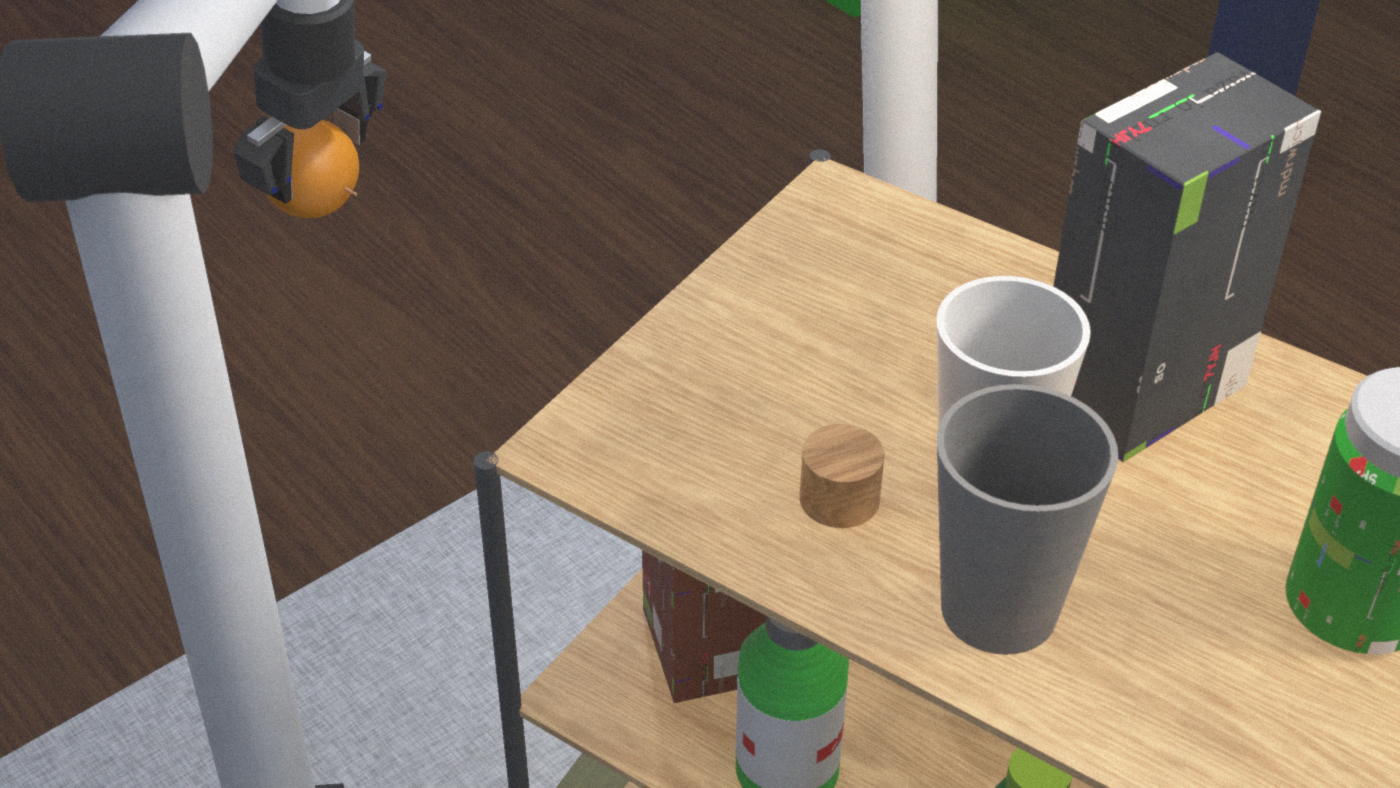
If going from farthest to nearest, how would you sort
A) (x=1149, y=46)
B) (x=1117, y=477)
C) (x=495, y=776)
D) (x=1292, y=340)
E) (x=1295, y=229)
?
(x=1149, y=46)
(x=1295, y=229)
(x=1292, y=340)
(x=495, y=776)
(x=1117, y=477)

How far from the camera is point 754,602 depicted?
34.28 inches

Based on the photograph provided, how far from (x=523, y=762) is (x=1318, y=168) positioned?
2082mm

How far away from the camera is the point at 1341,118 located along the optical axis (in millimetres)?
2925

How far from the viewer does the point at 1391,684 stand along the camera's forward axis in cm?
83.7

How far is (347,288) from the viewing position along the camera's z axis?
2.62 metres

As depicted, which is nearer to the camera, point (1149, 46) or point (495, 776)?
point (495, 776)

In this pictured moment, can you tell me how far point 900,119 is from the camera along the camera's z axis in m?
1.25

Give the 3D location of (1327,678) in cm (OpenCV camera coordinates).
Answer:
(27.4, 12.4, 83.9)

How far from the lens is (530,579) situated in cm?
139.6

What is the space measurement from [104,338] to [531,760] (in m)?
0.55

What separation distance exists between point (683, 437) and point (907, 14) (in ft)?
1.30

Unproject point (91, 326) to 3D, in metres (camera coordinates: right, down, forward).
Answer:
(-0.811, -0.090, 2.559)

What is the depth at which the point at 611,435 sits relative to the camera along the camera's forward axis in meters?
0.95

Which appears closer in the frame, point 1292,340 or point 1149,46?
point 1292,340

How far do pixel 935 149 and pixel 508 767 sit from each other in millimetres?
499

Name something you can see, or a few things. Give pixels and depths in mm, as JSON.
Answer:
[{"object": "cup", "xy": [1013, 544], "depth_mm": 787}, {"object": "bottle", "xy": [789, 710], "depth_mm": 958}]

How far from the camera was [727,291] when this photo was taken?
3.375ft
